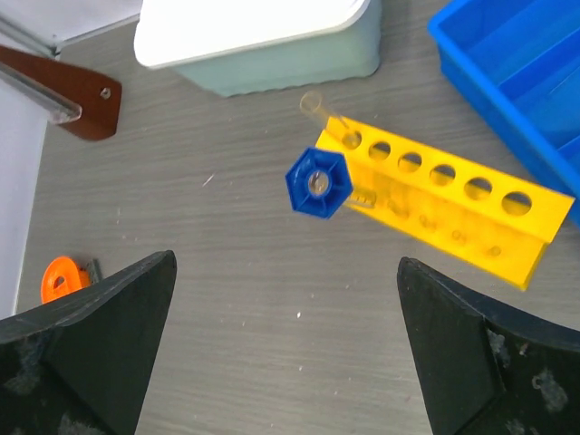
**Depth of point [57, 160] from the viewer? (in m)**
0.761 m

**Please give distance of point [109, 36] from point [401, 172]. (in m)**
0.682 m

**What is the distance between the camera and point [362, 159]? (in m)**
0.384 m

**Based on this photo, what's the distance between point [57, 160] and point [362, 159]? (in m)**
0.648 m

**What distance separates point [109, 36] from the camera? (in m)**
0.763 m

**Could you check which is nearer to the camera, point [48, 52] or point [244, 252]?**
Point [244, 252]

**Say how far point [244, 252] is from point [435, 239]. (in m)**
0.247 m

